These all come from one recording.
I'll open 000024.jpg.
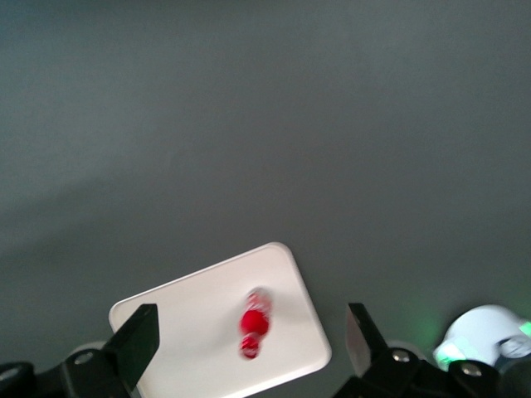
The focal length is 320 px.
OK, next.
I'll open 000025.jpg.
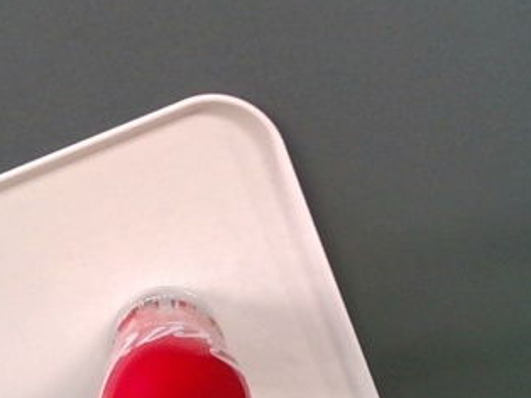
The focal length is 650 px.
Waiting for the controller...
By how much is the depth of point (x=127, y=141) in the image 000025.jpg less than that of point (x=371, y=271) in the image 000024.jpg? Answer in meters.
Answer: 0.311
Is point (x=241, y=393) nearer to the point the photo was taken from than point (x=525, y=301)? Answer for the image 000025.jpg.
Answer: yep
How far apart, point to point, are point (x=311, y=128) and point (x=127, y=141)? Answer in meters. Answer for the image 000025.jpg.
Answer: 0.087
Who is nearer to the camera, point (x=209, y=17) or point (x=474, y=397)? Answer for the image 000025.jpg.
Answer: point (x=209, y=17)
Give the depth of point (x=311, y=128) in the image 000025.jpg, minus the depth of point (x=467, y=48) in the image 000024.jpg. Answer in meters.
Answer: -0.240
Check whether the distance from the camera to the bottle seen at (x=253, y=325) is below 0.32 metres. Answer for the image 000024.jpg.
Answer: nope
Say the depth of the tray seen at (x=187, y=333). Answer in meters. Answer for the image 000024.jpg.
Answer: 0.607
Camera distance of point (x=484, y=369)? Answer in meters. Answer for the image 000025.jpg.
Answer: 0.345
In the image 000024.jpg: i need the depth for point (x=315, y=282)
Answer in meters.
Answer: 0.613
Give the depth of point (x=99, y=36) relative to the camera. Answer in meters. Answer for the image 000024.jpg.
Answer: 0.542
